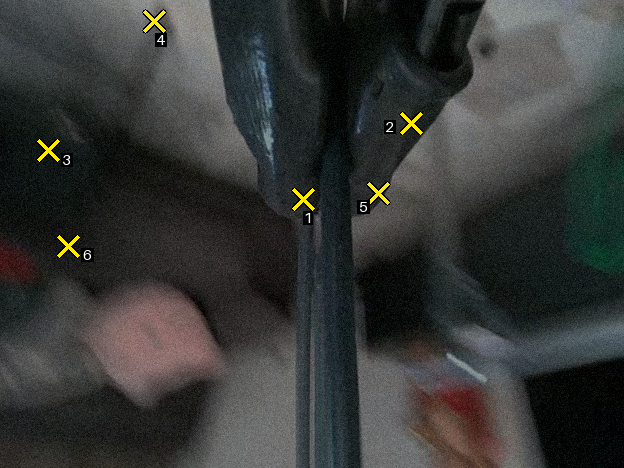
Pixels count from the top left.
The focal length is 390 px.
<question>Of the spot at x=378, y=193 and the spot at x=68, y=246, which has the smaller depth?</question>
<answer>the spot at x=378, y=193</answer>
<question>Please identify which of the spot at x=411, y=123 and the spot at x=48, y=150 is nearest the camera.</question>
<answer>the spot at x=411, y=123</answer>
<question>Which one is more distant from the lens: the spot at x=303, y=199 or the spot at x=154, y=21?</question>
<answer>the spot at x=154, y=21</answer>
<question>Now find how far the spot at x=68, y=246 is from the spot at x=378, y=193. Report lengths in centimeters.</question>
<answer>100 cm</answer>
